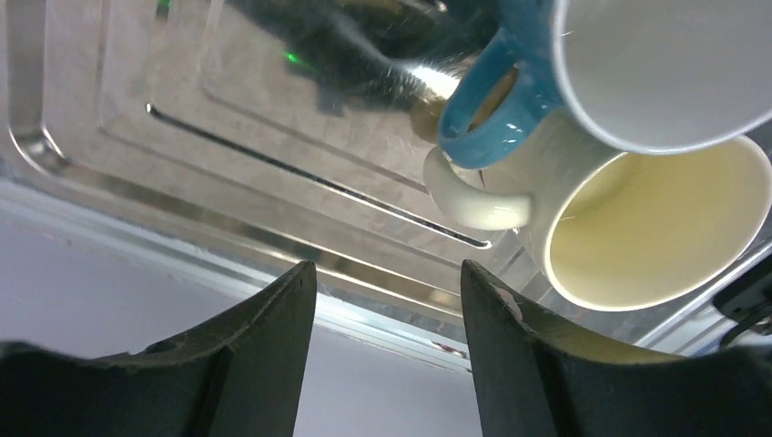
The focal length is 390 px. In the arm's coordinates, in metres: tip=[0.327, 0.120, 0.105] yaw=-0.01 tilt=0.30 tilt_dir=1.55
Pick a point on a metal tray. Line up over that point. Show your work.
Metal tray: pixel (223, 120)
Spot straight below the gripper: (387, 162)
Error right in the picture ≈ -0.087 m
Error up in the picture ≈ 0.027 m
Picture right, in the arm's axes = (cos(yaw), sin(yaw)) = (cos(-0.01), sin(-0.01)) = (1.000, -0.010)
Picture up, in the arm's axes = (-sin(yaw), cos(yaw)) = (0.010, 1.000)
Move = error right * picture right + error up * picture up = -0.087 * (1.000, -0.010) + 0.027 * (0.010, 1.000) = (-0.087, 0.028) m
New position = tip + move = (0.327, 0.120) + (-0.087, 0.028) = (0.240, 0.148) m
Length of the move = sqrt((-0.087)^2 + 0.028^2) = 0.091 m
Lined up already (within 0.02 m)? 0.091 >= 0.02, so no
